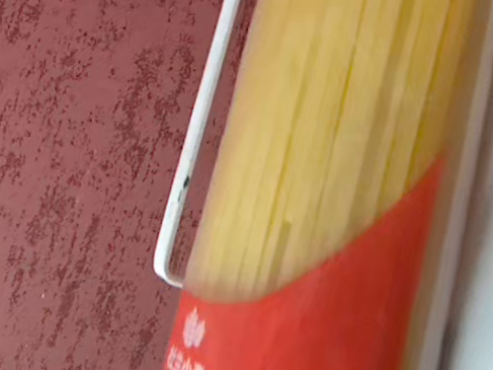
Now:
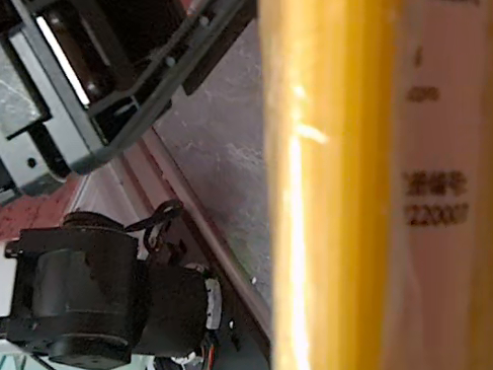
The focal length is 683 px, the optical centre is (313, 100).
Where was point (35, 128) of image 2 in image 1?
out of view
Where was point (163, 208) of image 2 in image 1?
out of view
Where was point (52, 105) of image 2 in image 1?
out of view
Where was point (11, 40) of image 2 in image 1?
out of view
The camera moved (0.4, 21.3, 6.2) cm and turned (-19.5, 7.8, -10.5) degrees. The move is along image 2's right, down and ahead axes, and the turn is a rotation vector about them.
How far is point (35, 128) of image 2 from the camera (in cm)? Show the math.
In image 1: out of view, so can't triangulate
Estimated depth ≈ 21.3 cm
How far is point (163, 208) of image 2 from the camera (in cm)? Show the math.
In image 1: out of view, so can't triangulate
Estimated depth ≈ 61.0 cm
